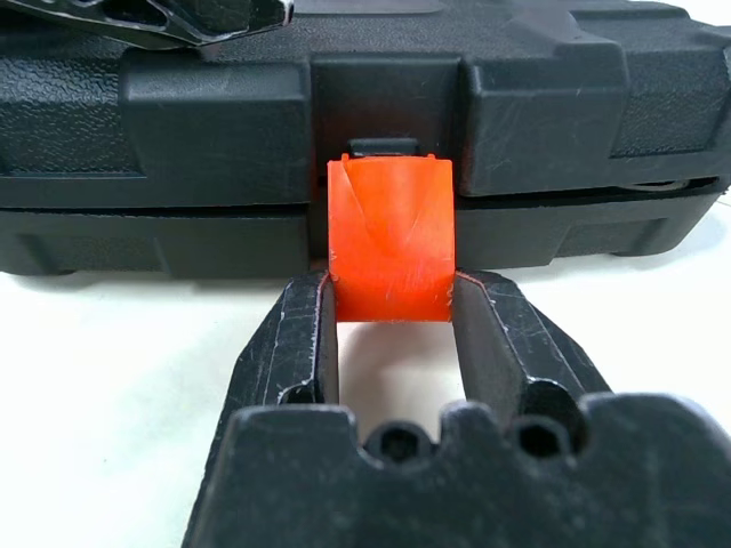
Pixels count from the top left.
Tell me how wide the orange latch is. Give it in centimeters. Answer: 2.8
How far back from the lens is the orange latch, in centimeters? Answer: 9.9
